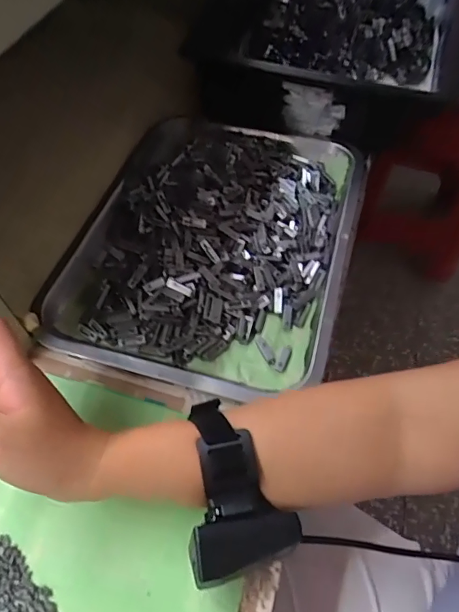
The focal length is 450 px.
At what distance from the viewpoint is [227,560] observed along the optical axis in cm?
27.2

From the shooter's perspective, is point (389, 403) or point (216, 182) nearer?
point (389, 403)

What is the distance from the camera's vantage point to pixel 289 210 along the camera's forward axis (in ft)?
1.53

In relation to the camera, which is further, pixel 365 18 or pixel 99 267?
pixel 365 18

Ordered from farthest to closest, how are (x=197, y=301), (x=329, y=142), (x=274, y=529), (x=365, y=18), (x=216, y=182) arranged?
(x=365, y=18)
(x=329, y=142)
(x=216, y=182)
(x=197, y=301)
(x=274, y=529)

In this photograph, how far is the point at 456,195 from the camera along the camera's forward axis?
1457 millimetres

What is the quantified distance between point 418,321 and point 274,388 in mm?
1092

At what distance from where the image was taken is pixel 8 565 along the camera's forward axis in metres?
0.31

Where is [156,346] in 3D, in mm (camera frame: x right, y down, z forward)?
(-65, 36, 398)

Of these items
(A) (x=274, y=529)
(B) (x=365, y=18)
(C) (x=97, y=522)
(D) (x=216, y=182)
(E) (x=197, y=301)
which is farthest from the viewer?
(B) (x=365, y=18)

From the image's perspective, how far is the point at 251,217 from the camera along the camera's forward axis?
0.45 m

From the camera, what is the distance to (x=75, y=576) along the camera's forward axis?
304 millimetres

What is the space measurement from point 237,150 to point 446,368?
13.12 inches

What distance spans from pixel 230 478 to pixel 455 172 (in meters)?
1.40

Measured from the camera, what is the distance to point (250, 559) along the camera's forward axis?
0.903 ft

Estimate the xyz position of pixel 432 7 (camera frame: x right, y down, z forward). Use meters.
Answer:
(0.365, -0.537, 0.802)

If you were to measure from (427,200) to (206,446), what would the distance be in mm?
1388

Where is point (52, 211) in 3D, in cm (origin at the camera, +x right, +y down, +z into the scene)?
(-33.8, -18.0, 85.3)

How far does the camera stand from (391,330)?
130.3cm

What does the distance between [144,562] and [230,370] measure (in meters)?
0.16

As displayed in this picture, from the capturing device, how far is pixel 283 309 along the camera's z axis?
1.366 feet

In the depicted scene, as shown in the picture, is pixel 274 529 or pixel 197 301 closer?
pixel 274 529

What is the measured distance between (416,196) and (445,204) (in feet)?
0.47
